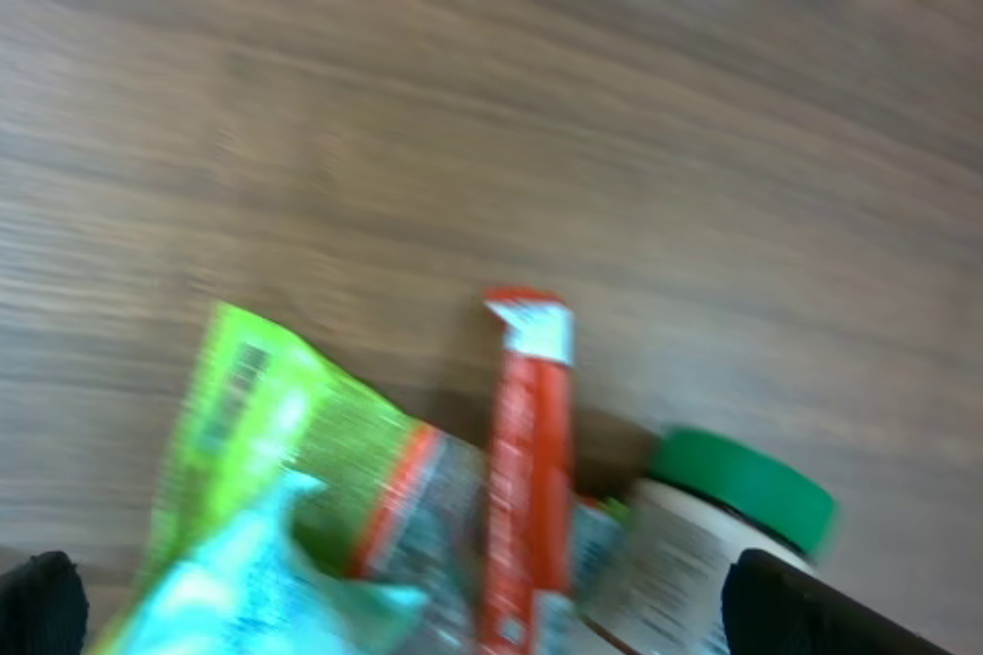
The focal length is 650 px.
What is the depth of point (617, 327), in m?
0.272
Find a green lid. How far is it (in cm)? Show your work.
Position in the image: (705, 464)
Edges: (735, 507), (761, 454)
Span in the image = sqrt((761 - 735)^2 + (507 - 454)^2) = 59 px
Real span: about 2.1 cm
Depth = focal length * real span / span in the image = 650 * 2.1 / 59 = 23.1 cm
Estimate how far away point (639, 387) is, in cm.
27.7
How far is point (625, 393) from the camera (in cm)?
27.5
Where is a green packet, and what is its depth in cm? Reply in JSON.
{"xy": [279, 415], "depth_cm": 21.5}
